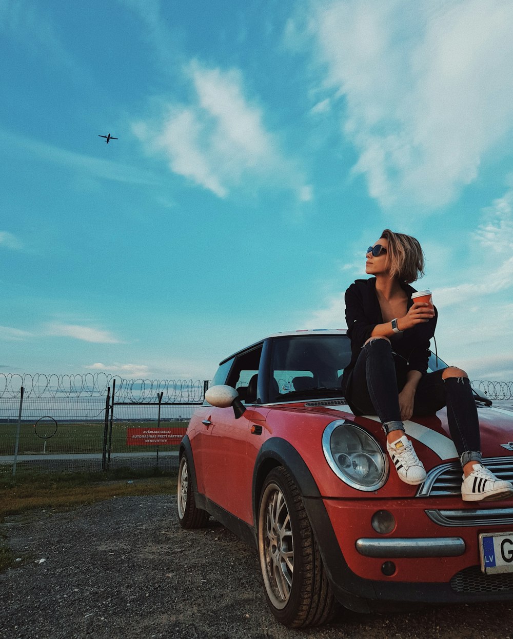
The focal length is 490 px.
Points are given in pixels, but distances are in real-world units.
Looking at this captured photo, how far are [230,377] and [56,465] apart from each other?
11979mm

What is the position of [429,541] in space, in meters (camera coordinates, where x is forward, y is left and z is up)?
(1.98, -0.70, -0.90)

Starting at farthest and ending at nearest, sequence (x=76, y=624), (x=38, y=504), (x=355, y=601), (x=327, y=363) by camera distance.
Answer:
(x=38, y=504) → (x=327, y=363) → (x=76, y=624) → (x=355, y=601)

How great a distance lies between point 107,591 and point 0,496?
6499mm

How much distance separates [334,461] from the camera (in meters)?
2.18

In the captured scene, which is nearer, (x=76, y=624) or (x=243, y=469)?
(x=76, y=624)

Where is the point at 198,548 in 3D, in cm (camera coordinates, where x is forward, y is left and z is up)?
(407, 49, -191)

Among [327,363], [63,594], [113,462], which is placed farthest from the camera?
[113,462]

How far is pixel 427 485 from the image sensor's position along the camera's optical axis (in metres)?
2.07

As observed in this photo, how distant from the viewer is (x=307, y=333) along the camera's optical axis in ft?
12.4

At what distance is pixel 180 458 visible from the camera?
547 centimetres

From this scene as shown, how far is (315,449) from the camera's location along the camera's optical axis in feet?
7.49

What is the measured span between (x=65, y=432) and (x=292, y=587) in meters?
25.6

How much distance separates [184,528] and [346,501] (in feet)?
11.1

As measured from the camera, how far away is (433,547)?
6.48 feet

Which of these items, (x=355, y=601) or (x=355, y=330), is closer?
(x=355, y=601)

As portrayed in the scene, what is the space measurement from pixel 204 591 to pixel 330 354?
1783 mm

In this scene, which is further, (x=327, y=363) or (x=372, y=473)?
(x=327, y=363)

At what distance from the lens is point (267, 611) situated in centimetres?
264

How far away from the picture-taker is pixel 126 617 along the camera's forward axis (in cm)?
262

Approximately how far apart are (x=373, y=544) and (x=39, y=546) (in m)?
3.63

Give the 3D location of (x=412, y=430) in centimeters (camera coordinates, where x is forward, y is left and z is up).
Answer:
(238, -76, -54)

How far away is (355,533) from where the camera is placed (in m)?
2.03
